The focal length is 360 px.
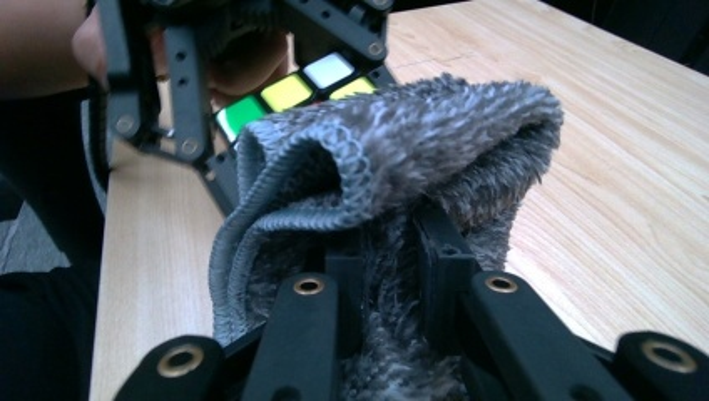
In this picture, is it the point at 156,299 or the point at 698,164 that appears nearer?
the point at 156,299

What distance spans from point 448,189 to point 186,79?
97 millimetres

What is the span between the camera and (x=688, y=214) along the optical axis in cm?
25.9

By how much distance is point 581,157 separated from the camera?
30.3cm

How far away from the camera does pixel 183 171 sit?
0.956 feet

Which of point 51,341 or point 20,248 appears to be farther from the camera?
point 20,248

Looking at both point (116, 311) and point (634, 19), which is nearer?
point (116, 311)

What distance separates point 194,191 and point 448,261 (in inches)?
9.76

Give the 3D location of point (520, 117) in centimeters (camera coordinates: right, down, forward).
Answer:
(4.1, -2.0, 8.9)

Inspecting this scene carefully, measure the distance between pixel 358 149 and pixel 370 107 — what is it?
0.01 m

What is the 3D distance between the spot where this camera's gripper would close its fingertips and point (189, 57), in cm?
8.8

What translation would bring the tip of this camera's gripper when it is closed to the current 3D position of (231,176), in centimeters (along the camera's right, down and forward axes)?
(-5.1, -1.5, 1.3)

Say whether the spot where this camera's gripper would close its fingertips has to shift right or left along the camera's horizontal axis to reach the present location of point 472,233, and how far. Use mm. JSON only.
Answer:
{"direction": "right", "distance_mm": 27}

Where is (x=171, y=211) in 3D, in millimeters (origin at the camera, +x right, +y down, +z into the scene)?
(-132, 8, 263)

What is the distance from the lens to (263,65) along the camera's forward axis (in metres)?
0.18

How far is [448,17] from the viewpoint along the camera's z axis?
20.27 inches

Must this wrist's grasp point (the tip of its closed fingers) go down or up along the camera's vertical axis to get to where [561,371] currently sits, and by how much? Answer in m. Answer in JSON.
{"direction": "down", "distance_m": 0.017}

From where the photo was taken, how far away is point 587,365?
5.1cm

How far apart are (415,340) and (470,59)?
1.358 ft

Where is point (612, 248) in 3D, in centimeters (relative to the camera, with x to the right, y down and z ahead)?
(17.2, 3.2, 24.0)

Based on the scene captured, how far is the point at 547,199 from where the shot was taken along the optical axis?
0.27 metres

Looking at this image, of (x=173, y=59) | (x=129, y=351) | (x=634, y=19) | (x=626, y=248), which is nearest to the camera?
(x=173, y=59)

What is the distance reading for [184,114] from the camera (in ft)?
0.41

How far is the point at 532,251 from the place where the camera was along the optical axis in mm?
238

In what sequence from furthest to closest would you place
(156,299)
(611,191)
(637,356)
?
1. (611,191)
2. (156,299)
3. (637,356)

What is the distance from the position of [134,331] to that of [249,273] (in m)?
0.16

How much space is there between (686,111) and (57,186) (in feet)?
2.11
